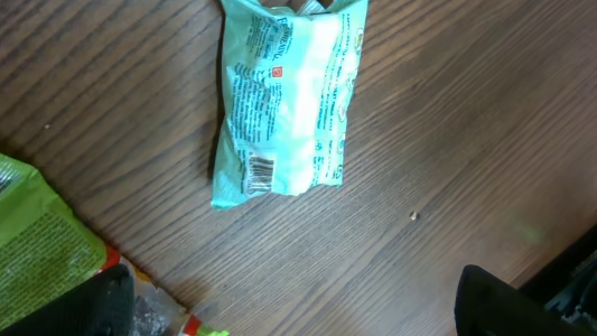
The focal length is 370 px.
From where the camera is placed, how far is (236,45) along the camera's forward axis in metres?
0.172

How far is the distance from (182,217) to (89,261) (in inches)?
2.16

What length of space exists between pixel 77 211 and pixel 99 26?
0.098m

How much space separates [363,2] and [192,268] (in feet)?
0.614

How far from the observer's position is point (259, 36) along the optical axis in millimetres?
163

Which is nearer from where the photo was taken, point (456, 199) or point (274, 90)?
point (274, 90)

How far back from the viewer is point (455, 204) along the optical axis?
311 millimetres

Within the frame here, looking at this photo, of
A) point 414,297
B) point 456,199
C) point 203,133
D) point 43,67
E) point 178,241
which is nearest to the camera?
point 43,67

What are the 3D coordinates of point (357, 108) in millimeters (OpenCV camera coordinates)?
(38, -39, 237)

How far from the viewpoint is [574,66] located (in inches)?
11.83

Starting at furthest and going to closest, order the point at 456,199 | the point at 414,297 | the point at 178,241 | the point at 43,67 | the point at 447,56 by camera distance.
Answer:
1. the point at 414,297
2. the point at 456,199
3. the point at 447,56
4. the point at 178,241
5. the point at 43,67

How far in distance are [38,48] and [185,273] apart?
0.499 ft

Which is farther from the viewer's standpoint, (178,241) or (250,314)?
(250,314)

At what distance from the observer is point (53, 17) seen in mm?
157

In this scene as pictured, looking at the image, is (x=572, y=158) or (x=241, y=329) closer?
(x=241, y=329)

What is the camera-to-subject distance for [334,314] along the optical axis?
308 mm

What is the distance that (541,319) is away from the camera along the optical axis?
2.61 inches

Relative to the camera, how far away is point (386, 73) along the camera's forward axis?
236 mm

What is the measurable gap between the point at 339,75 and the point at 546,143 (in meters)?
0.246

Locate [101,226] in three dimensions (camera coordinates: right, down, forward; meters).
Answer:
(-0.112, 0.033, 0.203)

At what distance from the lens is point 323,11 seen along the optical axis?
0.555 feet

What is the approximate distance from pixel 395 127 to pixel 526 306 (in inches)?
7.65

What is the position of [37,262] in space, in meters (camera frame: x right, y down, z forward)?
(-0.124, 0.045, 0.170)
